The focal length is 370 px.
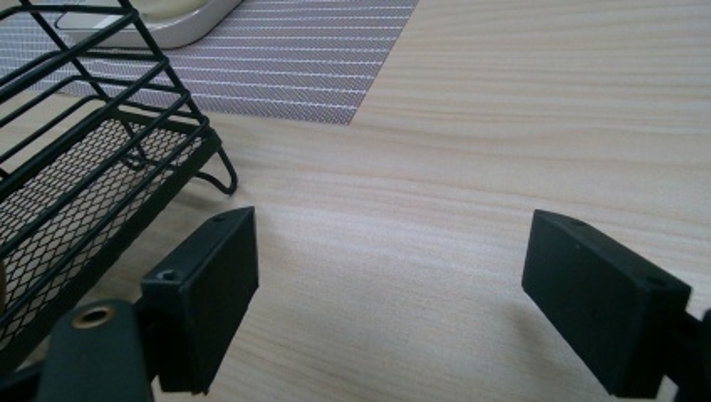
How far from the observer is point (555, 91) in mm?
157

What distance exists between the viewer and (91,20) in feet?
0.952

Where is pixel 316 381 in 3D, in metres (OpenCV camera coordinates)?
(-0.012, 0.054, 0.109)

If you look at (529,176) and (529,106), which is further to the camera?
(529,106)

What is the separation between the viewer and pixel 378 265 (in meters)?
0.127

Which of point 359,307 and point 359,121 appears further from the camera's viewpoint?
point 359,121

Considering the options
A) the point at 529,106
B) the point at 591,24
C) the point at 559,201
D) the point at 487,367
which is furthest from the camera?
the point at 591,24

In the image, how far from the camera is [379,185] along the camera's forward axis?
147 millimetres

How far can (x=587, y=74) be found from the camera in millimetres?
159

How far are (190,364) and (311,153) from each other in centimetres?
11.9

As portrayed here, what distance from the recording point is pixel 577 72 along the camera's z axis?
16.1 centimetres

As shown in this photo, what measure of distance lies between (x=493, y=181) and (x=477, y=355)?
64 millimetres

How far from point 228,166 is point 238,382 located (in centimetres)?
8.6

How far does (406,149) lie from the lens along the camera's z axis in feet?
0.507

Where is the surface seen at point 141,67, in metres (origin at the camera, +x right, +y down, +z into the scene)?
(-0.148, -0.092, 0.251)

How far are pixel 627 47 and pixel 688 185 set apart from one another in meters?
0.079

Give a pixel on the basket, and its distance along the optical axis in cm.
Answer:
(76, 168), 19.5 cm

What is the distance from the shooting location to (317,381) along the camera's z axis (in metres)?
0.109
